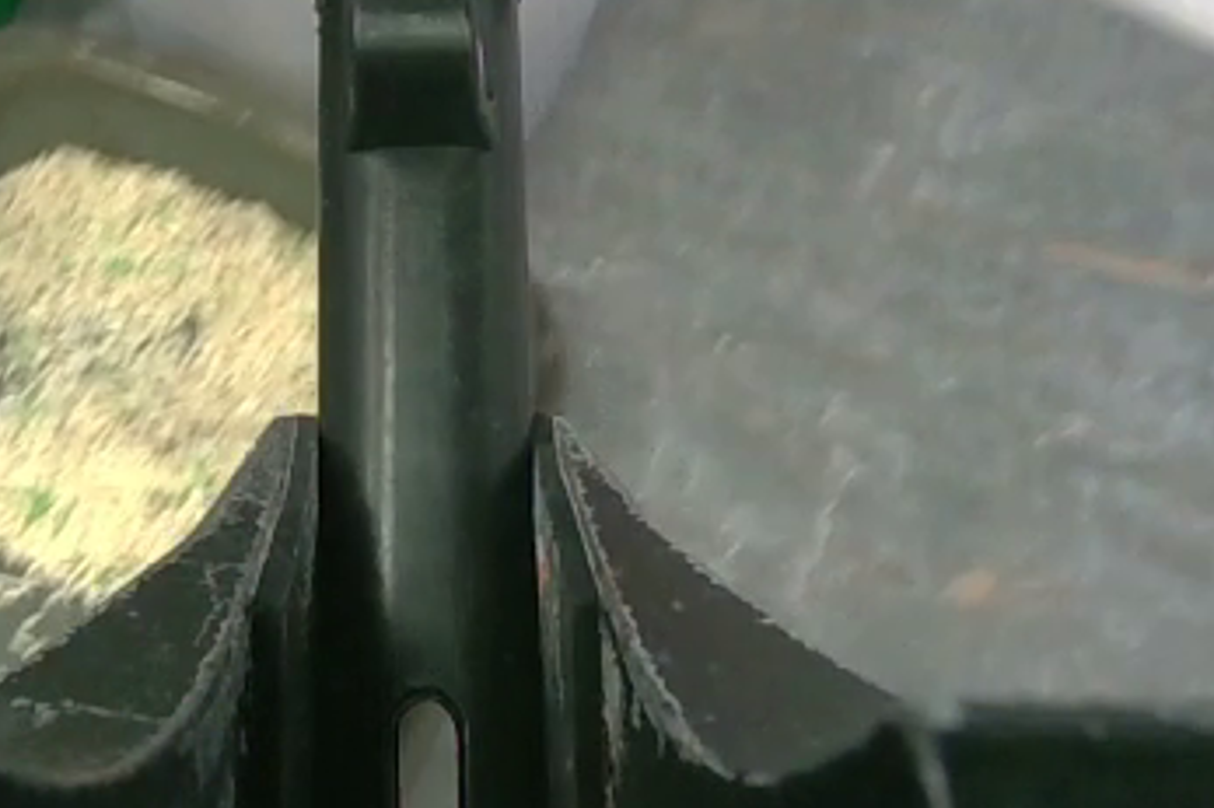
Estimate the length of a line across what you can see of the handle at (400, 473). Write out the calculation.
Physical size ≈ 2.0 cm
Edge pixels: (323, 473), (526, 473)
Apparent size = 526 − 323 = 203 px
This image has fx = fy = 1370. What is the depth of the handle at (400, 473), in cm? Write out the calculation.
Distance from the camera = focal length × physical size ÷ apparent size = 1370 × 2.0 ÷ 203 = 13.5 cm
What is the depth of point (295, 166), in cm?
52.9
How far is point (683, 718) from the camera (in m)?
0.074
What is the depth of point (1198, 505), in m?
0.554
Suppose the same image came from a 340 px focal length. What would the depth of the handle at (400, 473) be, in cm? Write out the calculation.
Distance from the camera = focal length × physical size ÷ apparent size = 340 × 2.0 ÷ 203 = 3.3 cm
